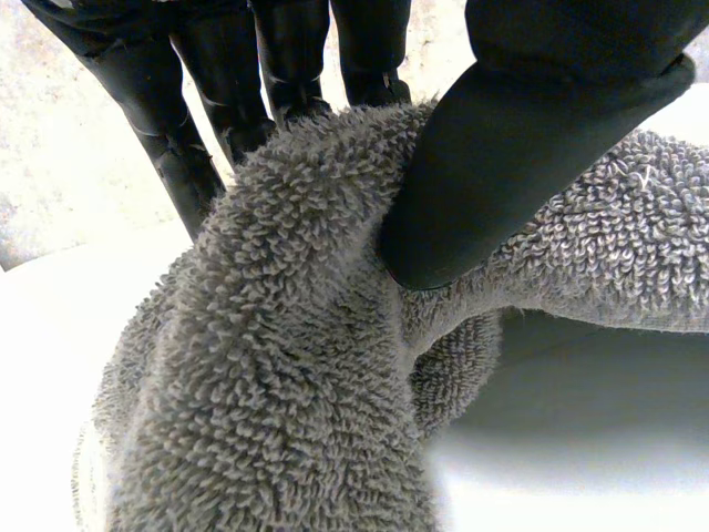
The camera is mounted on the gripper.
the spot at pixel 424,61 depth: 69 centimetres.
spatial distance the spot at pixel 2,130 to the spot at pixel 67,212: 13 centimetres.
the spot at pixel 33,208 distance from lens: 62 centimetres.
